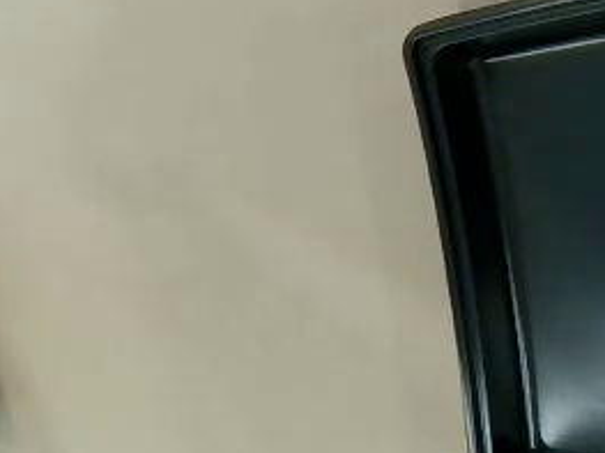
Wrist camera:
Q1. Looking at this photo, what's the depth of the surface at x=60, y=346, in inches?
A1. 21.5 in

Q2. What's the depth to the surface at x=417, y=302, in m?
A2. 0.353 m

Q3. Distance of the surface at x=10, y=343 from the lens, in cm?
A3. 59.6 cm

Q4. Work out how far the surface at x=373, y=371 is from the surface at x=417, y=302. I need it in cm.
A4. 4.5 cm

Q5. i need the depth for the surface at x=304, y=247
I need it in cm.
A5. 38.9 cm

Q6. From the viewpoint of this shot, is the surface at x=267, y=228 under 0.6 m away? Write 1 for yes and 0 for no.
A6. 1

